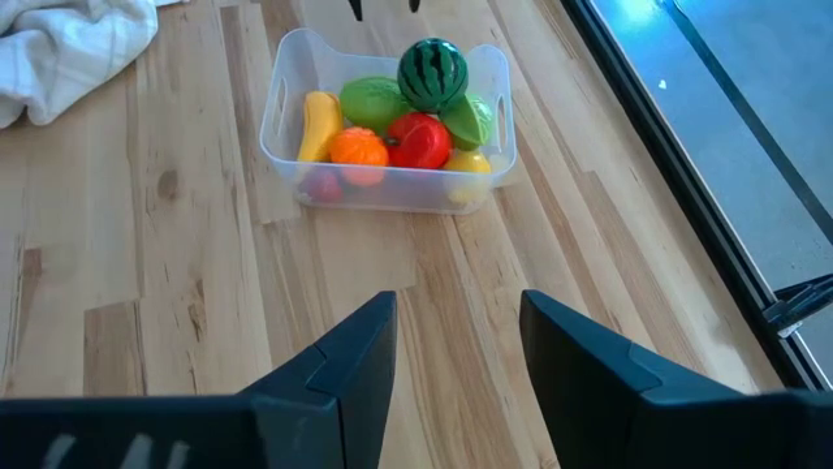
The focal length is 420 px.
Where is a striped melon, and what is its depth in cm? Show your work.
Pixel: (431, 72)
Edge pixels: (432, 38), (432, 112)
Apparent span = 112 - 38 = 74 px
Real span ≈ 6.1 cm
Distance from the camera = focal length · real span / apparent span = 420 · 6.1 / 74 = 34.6 cm
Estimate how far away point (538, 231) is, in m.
0.40
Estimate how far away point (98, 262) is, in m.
0.34
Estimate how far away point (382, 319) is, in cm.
8.7
